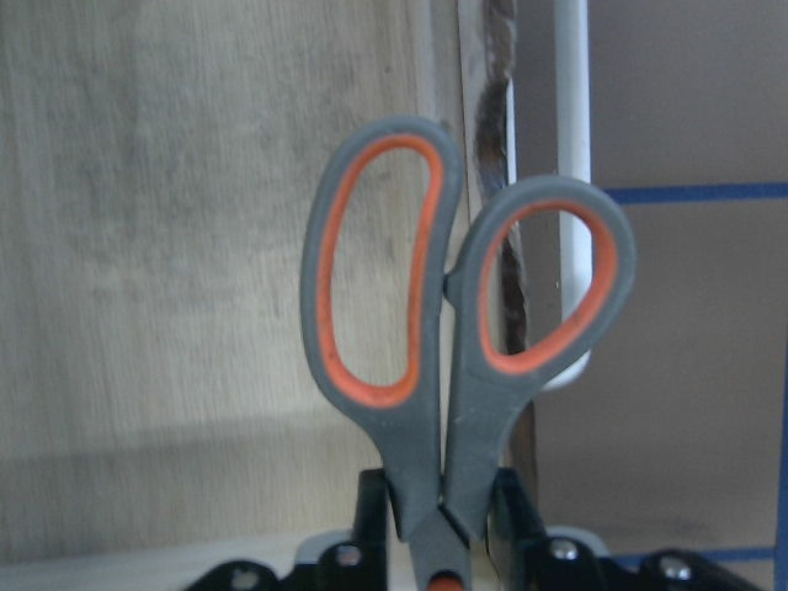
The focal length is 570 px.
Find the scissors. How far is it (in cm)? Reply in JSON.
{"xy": [438, 507], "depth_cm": 14.8}
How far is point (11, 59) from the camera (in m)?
0.212
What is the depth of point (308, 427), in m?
0.244
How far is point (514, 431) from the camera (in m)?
0.274
